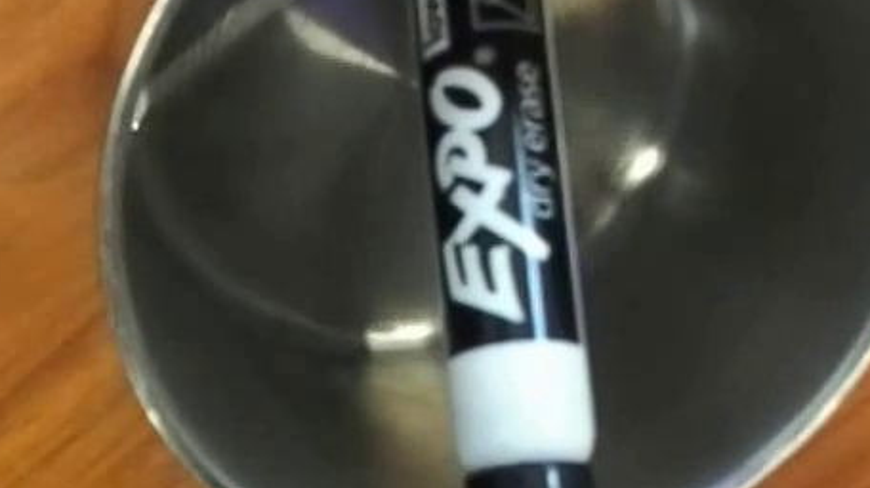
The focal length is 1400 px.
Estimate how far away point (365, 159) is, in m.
0.225
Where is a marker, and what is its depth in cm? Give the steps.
Pixel: (512, 319)
Edges: (439, 247), (575, 232)
Size in pixels = sqrt((575 - 439)^2 + (247 - 232)^2) = 137 px
True size ≈ 1.8 cm
Depth = focal length * true size / size in pixels = 1400 * 1.8 / 137 = 18.4 cm
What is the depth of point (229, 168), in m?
0.222
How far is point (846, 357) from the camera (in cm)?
17.5
